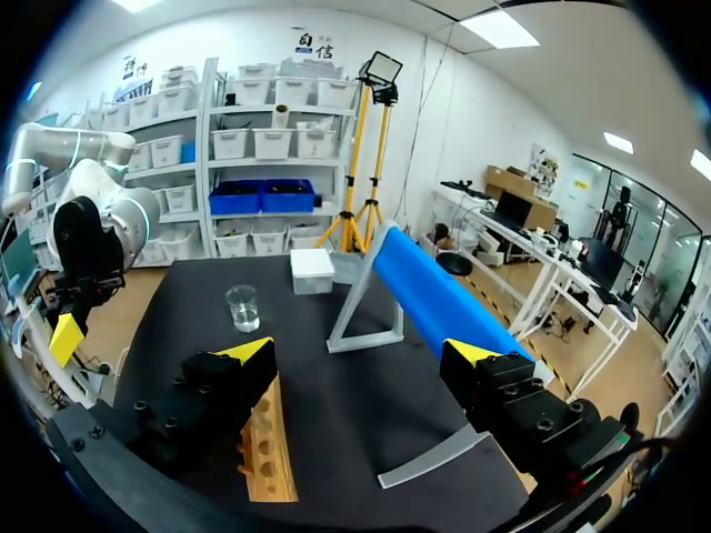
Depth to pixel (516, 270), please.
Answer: 8.8 ft
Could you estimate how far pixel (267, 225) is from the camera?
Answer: 6.7 ft
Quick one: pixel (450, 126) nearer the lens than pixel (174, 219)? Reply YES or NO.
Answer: NO
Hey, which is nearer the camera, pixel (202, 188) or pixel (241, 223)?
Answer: pixel (202, 188)
